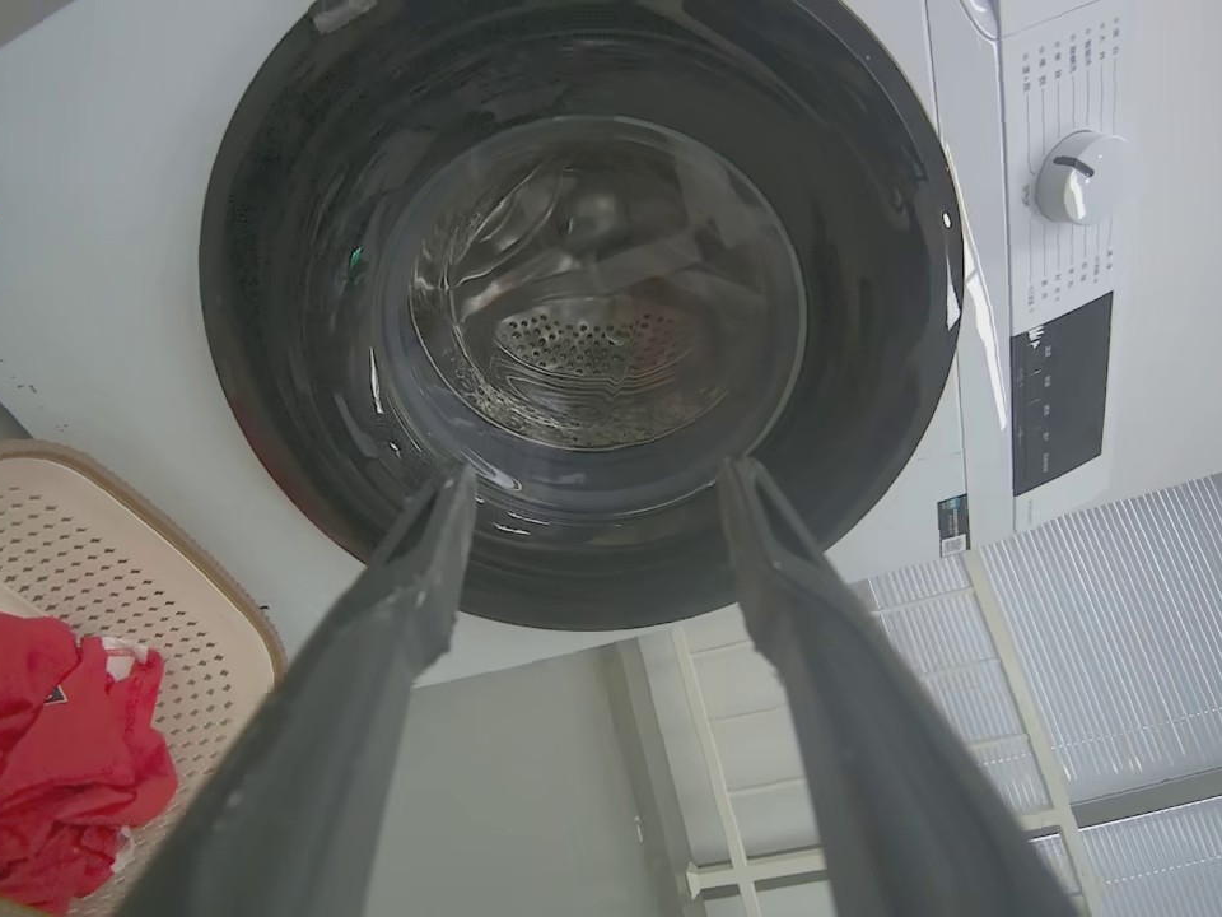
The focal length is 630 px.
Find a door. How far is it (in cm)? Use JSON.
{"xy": [587, 78], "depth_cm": 35.6}
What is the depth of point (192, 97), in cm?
36.7
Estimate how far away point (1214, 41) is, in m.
0.373
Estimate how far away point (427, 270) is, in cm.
46.4
